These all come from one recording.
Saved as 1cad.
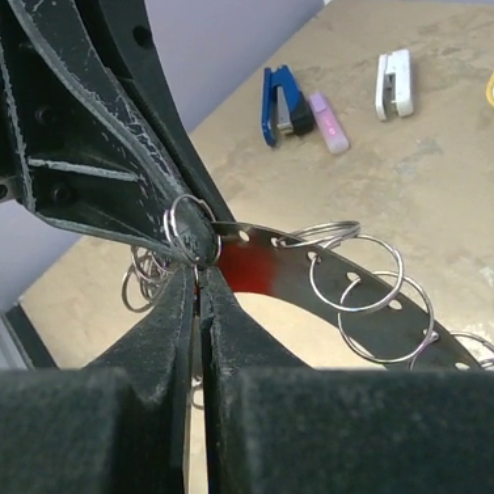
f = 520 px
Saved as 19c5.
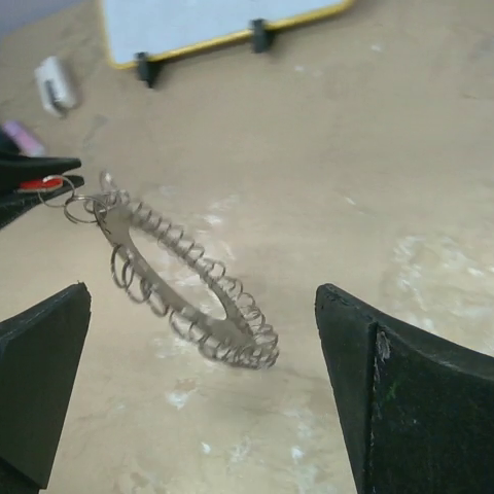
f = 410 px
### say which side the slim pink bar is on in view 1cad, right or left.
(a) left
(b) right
(b) right

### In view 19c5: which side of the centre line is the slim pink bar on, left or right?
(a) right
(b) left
(b) left

